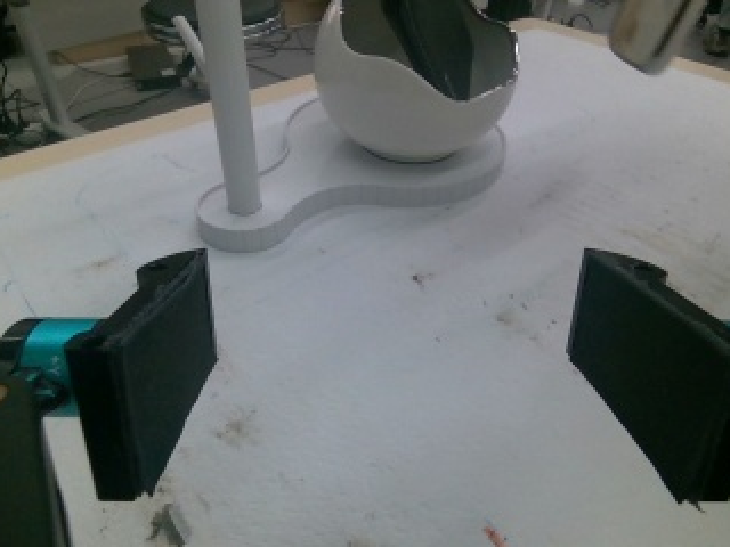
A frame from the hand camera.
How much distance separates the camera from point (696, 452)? approx. 7.3 cm
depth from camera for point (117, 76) approx. 204.3 cm
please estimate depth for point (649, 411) approx. 8.3 cm
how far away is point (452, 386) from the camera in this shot approx. 22.5 cm
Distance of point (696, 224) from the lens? approx. 33.4 cm
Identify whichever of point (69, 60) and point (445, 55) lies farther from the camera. point (69, 60)
